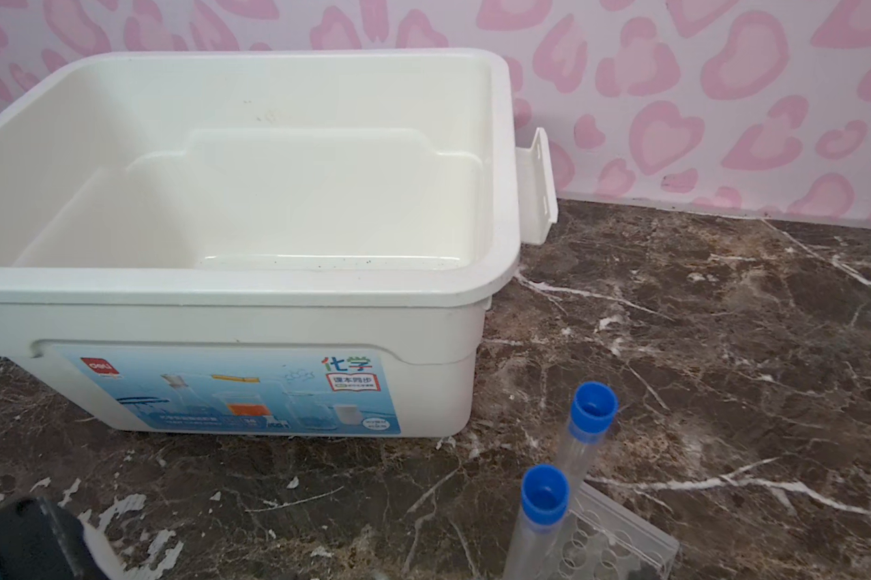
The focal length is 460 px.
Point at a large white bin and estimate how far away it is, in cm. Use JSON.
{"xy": [232, 236], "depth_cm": 43.8}
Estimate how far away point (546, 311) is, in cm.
41.3
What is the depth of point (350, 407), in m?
0.293
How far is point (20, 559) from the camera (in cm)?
12.3
